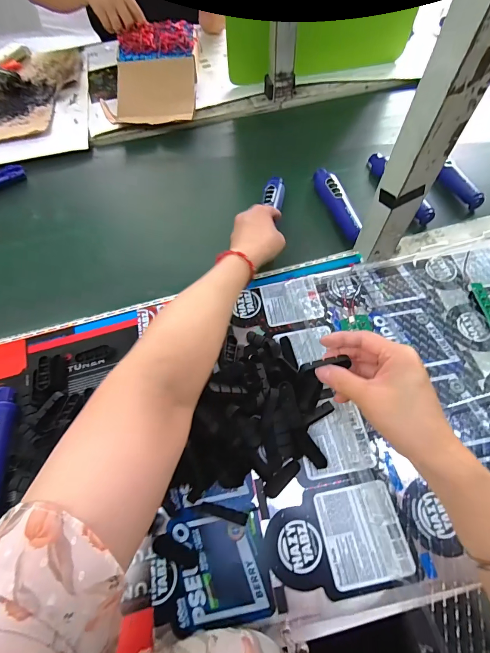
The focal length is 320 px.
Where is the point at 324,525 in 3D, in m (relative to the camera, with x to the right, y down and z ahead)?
(0.081, 0.204, 0.333)

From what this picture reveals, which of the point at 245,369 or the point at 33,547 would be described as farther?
the point at 245,369

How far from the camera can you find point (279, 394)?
0.352 meters

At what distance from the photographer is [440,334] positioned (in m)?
0.429

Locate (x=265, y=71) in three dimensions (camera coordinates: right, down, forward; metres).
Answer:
(0.045, -0.546, 0.695)

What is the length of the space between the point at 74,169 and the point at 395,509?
0.756 metres

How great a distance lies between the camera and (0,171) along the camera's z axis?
2.062ft

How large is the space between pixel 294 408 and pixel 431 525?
0.579 ft

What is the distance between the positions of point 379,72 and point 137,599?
3.279 ft

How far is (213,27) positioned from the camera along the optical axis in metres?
0.812

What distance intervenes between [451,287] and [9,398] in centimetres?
61.0

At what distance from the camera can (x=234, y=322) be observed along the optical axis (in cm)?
44.2

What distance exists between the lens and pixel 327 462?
358 millimetres

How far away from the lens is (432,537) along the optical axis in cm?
32.2

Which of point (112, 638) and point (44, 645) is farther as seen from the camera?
point (112, 638)

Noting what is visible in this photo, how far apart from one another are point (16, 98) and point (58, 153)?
0.731 ft

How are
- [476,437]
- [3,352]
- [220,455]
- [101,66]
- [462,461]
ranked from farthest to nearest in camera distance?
[101,66], [3,352], [476,437], [220,455], [462,461]

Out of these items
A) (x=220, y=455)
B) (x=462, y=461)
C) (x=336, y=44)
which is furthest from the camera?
(x=336, y=44)

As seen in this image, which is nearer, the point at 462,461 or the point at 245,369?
the point at 462,461

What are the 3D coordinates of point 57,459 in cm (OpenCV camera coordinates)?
(-12.6, 9.0, 21.8)

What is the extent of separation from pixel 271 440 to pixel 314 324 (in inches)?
6.64

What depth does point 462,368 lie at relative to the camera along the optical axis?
0.405 metres

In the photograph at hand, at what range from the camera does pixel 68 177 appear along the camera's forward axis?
62.2cm
